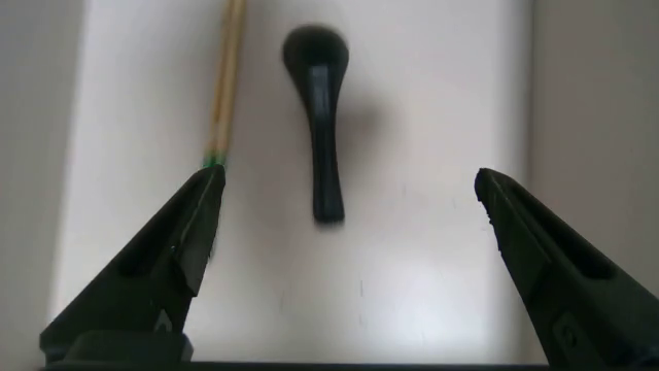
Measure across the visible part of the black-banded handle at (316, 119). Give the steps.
Physical span: about 13.9 cm
Edges: (316, 26), (316, 218)
Apparent span = 218 - 26 = 192 px
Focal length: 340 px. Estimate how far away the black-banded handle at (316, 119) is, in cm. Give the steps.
Depth = focal length * physical span / apparent span = 340 * 13.9 / 192 = 24.6 cm
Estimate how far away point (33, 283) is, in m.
0.201
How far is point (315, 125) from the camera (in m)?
0.236
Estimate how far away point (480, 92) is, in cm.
25.2
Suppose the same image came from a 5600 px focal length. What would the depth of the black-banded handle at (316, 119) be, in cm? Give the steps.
Depth = focal length * physical span / apparent span = 5600 * 13.9 / 192 = 405.4 cm
